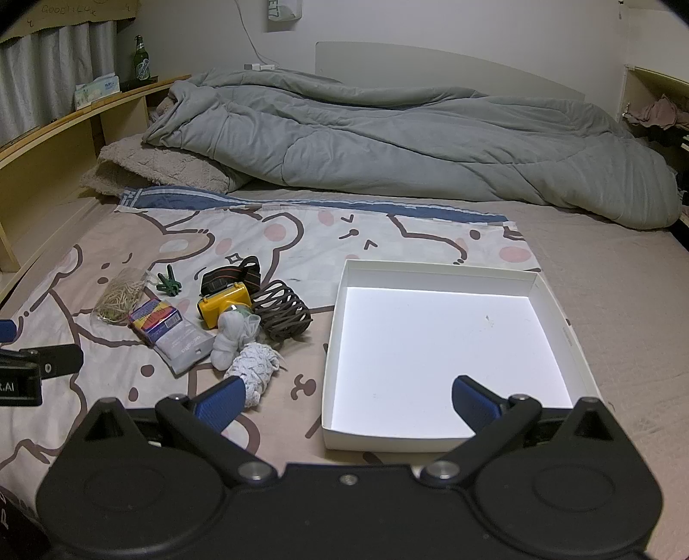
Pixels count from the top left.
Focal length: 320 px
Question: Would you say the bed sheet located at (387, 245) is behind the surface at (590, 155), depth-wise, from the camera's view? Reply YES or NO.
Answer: NO

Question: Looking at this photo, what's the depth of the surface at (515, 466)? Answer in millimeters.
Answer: 52 mm

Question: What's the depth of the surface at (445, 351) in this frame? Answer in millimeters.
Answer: 407 mm

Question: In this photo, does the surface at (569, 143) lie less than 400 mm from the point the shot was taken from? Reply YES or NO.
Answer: NO

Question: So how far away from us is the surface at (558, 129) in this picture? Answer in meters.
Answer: 0.855 m

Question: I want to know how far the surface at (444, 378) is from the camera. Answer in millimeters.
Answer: 375 mm

